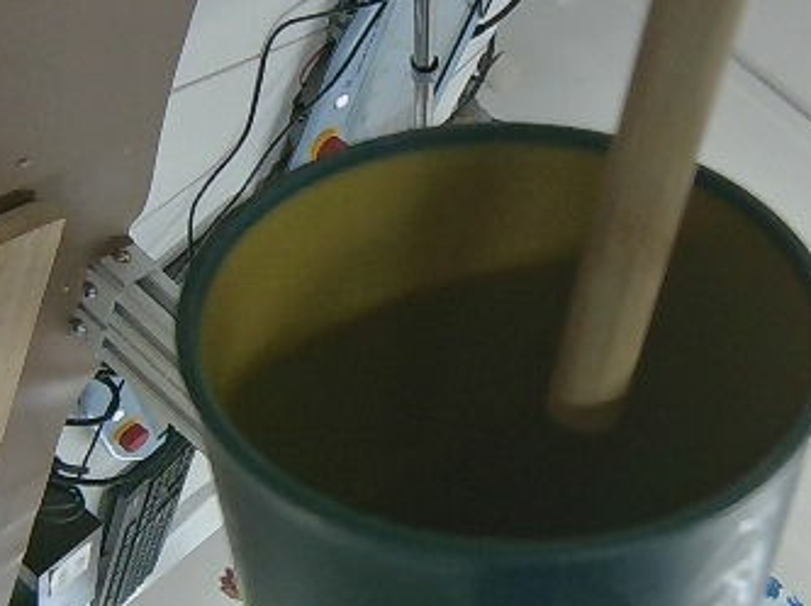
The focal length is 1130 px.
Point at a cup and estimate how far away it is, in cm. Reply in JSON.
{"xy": [505, 604], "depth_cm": 10.2}
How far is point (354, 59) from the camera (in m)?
0.925
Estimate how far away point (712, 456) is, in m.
0.149
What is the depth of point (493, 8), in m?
1.119
